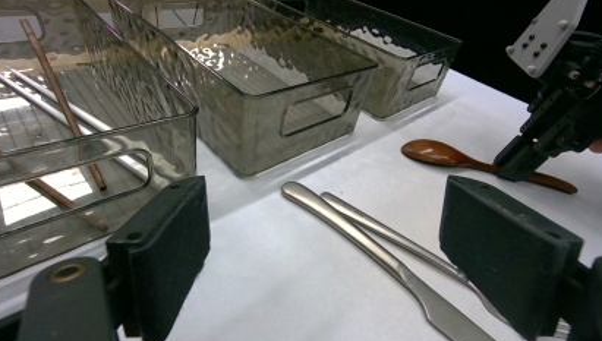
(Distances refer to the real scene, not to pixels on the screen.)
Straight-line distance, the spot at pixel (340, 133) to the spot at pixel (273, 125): 104 millimetres.
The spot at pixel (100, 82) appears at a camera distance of 332 millimetres.
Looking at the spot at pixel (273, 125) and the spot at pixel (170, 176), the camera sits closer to the spot at pixel (170, 176).
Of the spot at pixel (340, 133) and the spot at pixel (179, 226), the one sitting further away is the spot at pixel (340, 133).
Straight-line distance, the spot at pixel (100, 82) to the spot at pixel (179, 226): 331 millimetres.
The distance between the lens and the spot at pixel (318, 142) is 305 millimetres.
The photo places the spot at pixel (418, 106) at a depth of 422 millimetres.
